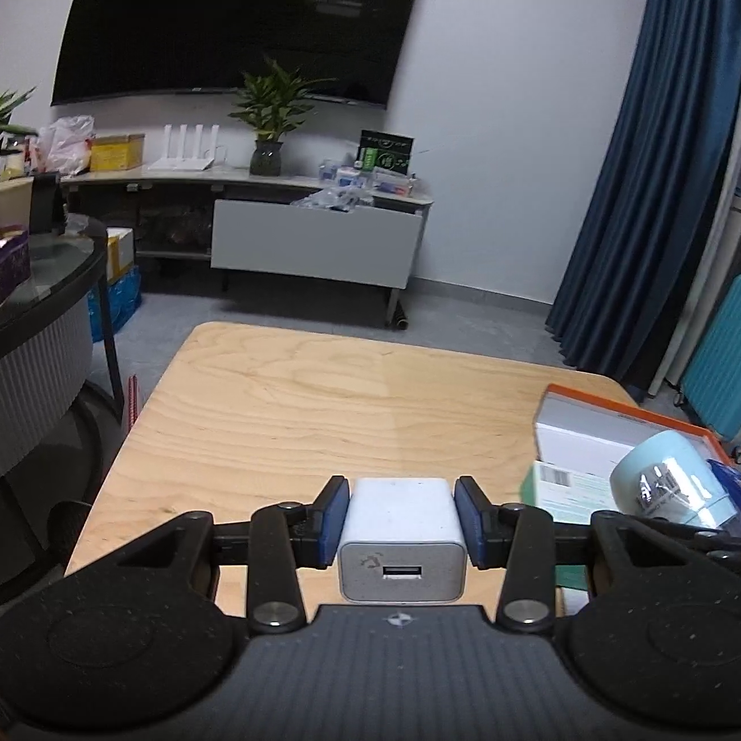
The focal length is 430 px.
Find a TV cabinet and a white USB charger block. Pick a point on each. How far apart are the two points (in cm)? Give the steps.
TV cabinet: at (314, 251), depth ~ 113.2 cm
White USB charger block: at (402, 536), depth ~ 10.8 cm
Gap in the image plane ~ 49.9 cm
Depth gap = 113.2 - 10.8 = 102.4 cm
Total distance = sqrt(gap in the image plane**2 + depth gap**2) = sqrt(49.9**2 + 102.4**2) = 113.9 cm
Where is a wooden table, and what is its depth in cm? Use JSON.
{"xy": [347, 410], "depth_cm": 38.3}
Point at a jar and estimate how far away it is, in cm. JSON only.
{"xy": [670, 482], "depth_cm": 13.7}
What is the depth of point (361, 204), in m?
1.14
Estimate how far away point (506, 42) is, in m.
1.15
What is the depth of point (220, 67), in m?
1.04
